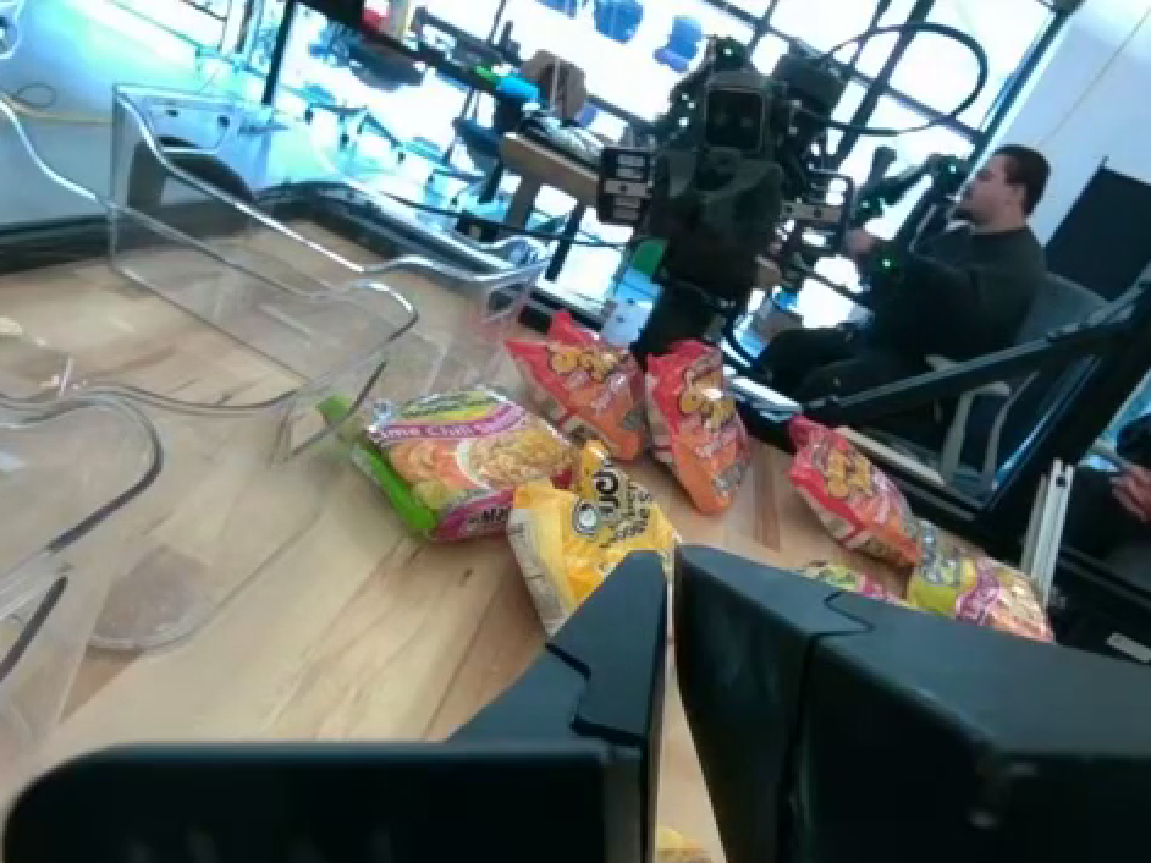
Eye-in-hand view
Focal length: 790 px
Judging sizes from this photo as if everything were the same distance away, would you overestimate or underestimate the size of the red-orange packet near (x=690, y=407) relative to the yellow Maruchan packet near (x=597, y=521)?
Underestimate.
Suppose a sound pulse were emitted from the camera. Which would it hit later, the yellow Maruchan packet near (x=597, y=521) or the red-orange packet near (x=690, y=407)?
The red-orange packet.
